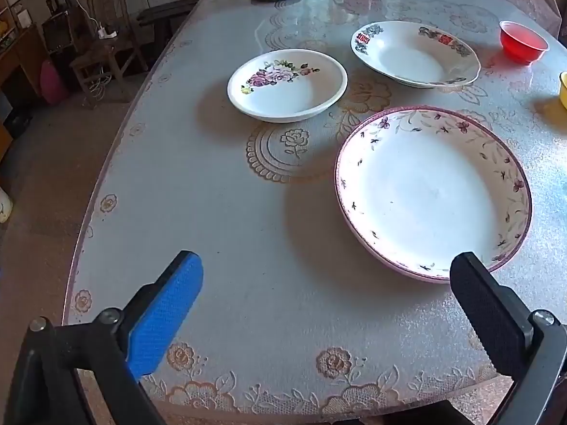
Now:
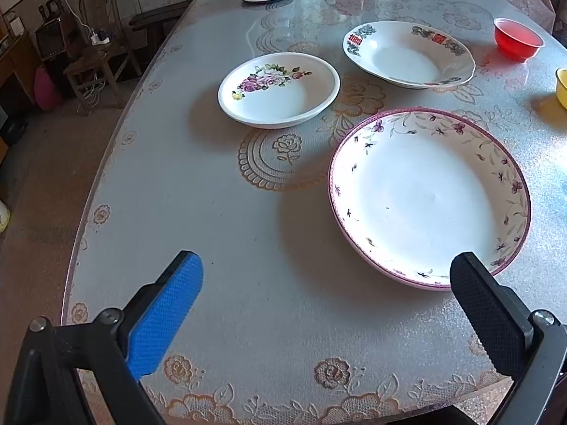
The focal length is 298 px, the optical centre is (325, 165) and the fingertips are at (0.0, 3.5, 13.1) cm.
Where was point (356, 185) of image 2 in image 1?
[361, 179]
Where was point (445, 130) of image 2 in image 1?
[449, 129]
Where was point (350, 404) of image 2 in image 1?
[351, 394]
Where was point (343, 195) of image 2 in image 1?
[348, 188]
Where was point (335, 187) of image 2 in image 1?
[341, 180]
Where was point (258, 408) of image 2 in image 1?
[259, 396]
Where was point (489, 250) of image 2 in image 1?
[490, 246]
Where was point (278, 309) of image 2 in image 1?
[282, 298]
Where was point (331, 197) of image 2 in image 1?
[336, 190]
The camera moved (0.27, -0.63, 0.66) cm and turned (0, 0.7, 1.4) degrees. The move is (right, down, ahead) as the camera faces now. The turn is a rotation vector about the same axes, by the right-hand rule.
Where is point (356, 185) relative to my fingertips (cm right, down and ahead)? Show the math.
Match in image 1: (361, 179)
Lens distortion: small
Corrected for the turn = (361, 179) rotated by (0, -0.7, -1.4) degrees = (358, 178)
Disparity in y = 178 − 185 = -7 px, too small to triangulate
Depth ≈ 28.9 cm
Right of the camera = (x − centre x) × depth ÷ focal length = (356 − 325) × 28.9 ÷ 298 = 3.0 cm
Down from the camera = (y − centre y) × depth ÷ focal length = (185 − 165) × 28.9 ÷ 298 = 1.9 cm
Offset = (right, down, depth) − fingertips = (3.0, 1.9, 28.9) − (0.0, 3.5, 13.1) = (3.0, -1.6, 15.8) cm
Is that point where the fingertips would close? no
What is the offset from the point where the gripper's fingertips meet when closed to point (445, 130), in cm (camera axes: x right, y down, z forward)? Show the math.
Match in image 1: (449, 129)
Lens distortion: small
Corrected for the turn = (449, 129) rotated by (0, -0.7, -1.4) degrees = (444, 126)
Disparity in y = 126 − 130 = -4 px, too small to triangulate
Depth ≈ 32.6 cm
Right of the camera ≈ 14.0 cm
Down from the camera ≈ -4.1 cm
Offset = (right, down, depth) − fingertips = (14.0, -4.1, 32.6) − (0.0, 3.5, 13.1) = (14.0, -7.6, 19.5) cm
Is that point where the fingertips would close? no
